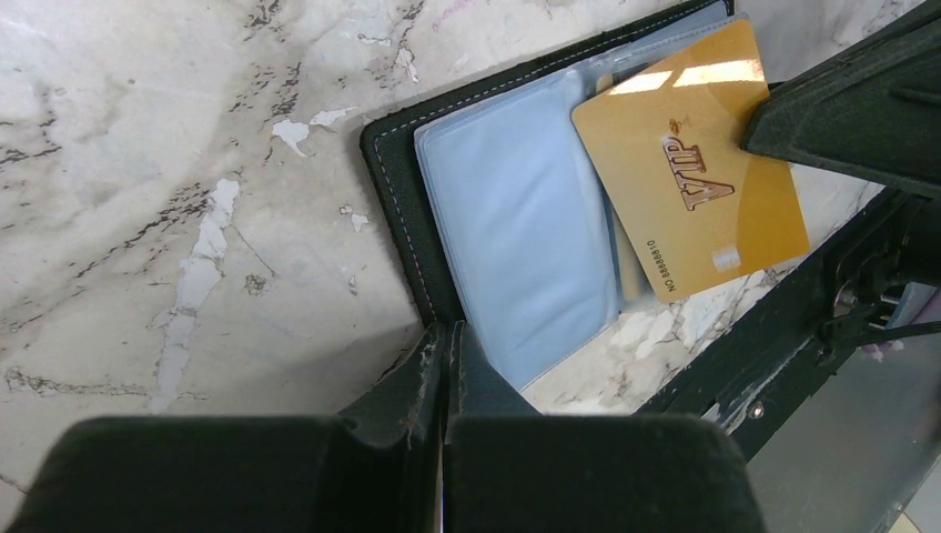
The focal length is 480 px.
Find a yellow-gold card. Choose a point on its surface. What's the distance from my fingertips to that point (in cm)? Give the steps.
Where the fingertips would meet: at (451, 333), depth ≈ 14.9 cm
Yellow-gold card: at (704, 197), depth ≈ 16.0 cm
Ahead = object depth - fingertip depth = 16.0 - 14.9 = 1.1 cm
Right of the fingertips ≈ 8.4 cm
Down from the fingertips ≈ -4.4 cm
Distance = sqrt(ahead^2 + right^2 + down^2) = sqrt(1.1^2 + 8.4^2 + (-4.4)^2) = 9.5 cm
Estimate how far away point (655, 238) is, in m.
0.168
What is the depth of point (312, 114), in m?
0.116
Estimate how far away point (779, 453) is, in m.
0.346
